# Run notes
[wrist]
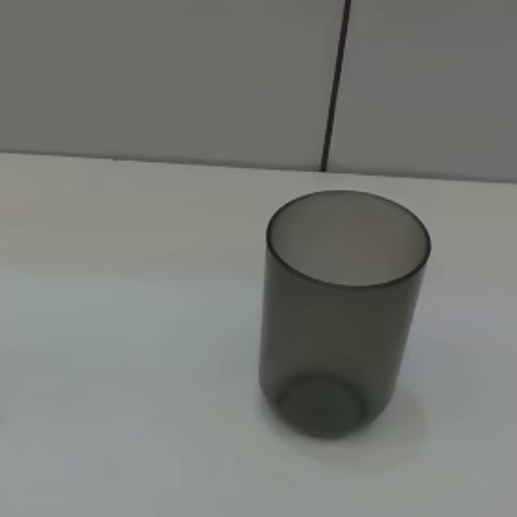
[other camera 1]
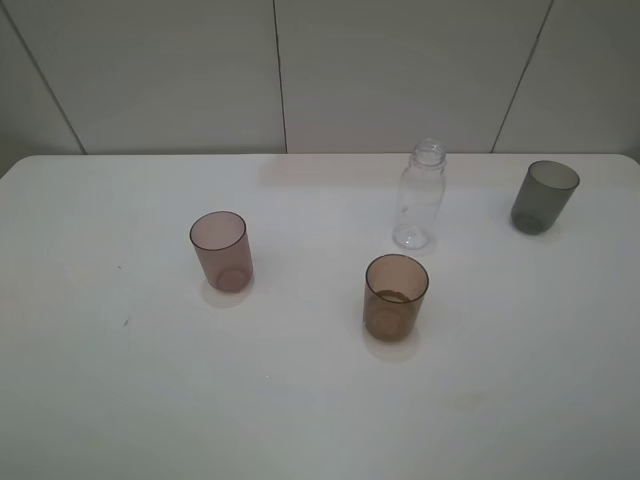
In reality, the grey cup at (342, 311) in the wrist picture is 6.5 centimetres wide.
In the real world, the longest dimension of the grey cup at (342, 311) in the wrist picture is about 11.6 centimetres.
